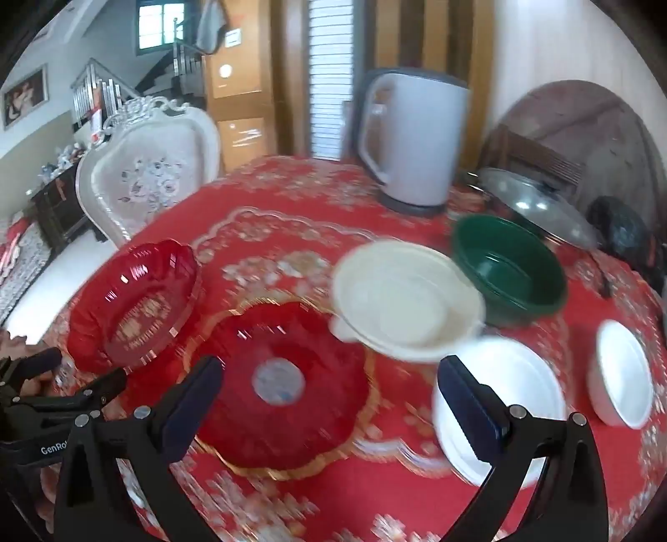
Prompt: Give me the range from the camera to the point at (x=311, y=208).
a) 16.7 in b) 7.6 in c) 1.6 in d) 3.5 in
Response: a

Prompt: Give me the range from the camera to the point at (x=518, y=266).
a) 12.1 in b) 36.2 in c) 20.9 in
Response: a

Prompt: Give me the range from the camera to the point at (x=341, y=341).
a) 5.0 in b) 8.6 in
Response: b

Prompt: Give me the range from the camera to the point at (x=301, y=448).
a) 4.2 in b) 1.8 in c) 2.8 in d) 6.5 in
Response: d

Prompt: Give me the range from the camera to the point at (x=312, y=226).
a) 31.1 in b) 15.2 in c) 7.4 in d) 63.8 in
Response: b

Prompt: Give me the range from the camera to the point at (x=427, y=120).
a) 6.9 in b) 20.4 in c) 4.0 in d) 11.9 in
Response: d

